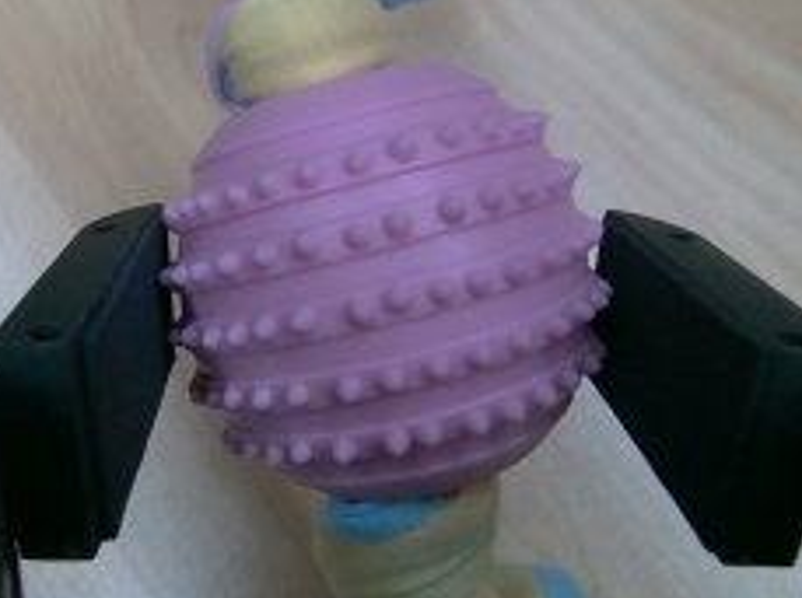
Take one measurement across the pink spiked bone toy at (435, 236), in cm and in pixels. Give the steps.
Physical size ≈ 4.7 cm
Edges: (182, 244), (595, 231)
Size in the image = √((595 − 182)² + (244 − 231)²) = 413 px
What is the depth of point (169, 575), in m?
0.149
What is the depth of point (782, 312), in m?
0.074
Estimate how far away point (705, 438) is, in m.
0.076
